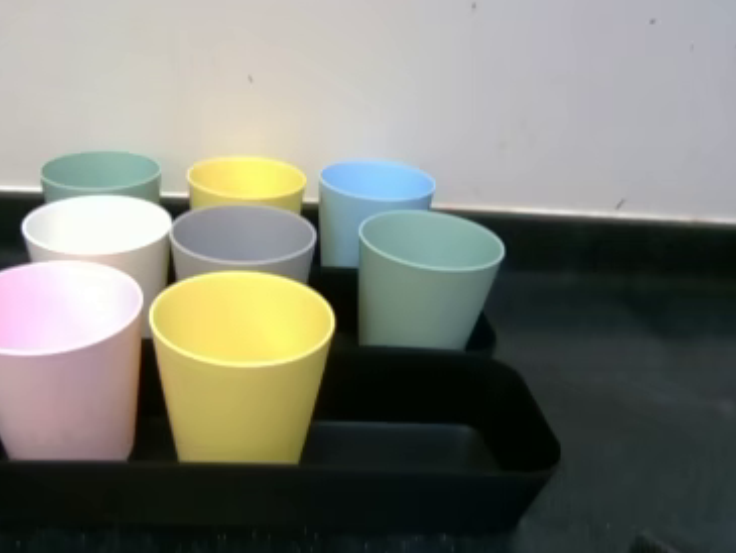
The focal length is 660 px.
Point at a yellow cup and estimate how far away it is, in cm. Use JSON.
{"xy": [242, 323], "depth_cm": 29.2}
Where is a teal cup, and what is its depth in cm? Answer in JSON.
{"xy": [400, 283], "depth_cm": 32.0}
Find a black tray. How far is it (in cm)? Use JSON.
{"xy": [432, 449], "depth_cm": 33.0}
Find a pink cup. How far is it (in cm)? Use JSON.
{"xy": [45, 317], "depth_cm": 28.7}
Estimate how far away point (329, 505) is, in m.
0.270
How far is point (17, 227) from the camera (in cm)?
48.4
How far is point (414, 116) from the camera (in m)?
0.445
